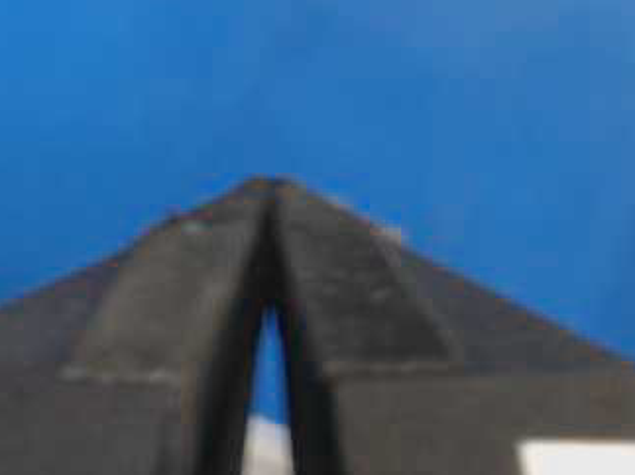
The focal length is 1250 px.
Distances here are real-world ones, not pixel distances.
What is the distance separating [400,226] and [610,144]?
0.046 metres

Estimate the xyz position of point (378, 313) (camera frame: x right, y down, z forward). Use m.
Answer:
(0.005, 0.006, 0.094)

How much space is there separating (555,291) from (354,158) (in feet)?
0.146

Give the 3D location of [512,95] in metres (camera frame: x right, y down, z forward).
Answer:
(0.038, -0.028, 0.248)

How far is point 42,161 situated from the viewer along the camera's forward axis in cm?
23.1

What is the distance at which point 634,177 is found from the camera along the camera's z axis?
241 millimetres

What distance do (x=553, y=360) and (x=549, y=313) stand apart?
0.146 metres

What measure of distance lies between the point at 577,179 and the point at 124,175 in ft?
0.280

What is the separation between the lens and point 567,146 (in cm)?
24.3

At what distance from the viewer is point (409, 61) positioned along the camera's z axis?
25.0 cm

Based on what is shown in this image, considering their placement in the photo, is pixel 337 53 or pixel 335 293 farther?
pixel 337 53

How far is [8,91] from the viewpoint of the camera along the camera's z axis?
23.8cm

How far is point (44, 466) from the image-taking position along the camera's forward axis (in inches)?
2.77

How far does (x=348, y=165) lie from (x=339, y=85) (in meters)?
0.019

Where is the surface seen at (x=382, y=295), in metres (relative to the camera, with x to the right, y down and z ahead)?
(0.005, 0.005, 0.099)

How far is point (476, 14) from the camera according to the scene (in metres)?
0.257

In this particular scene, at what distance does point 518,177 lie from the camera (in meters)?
0.239

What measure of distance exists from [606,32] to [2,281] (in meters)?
0.131

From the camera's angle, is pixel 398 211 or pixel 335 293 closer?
pixel 335 293

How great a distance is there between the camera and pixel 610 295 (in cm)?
22.8
